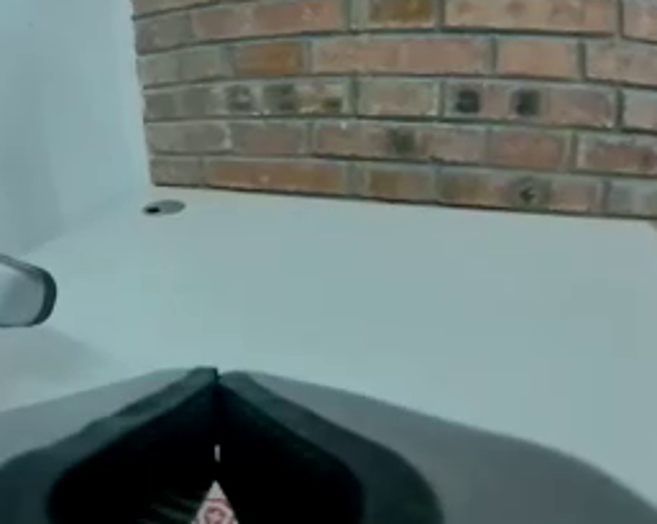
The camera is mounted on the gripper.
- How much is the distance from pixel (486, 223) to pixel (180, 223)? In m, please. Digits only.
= 0.421
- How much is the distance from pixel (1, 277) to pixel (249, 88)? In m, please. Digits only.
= 0.507
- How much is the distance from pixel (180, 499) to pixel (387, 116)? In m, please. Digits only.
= 0.523
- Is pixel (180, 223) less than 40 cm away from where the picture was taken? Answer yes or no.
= No
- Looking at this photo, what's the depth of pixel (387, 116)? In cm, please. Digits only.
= 52.9
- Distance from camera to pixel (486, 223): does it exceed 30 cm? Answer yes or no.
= Yes
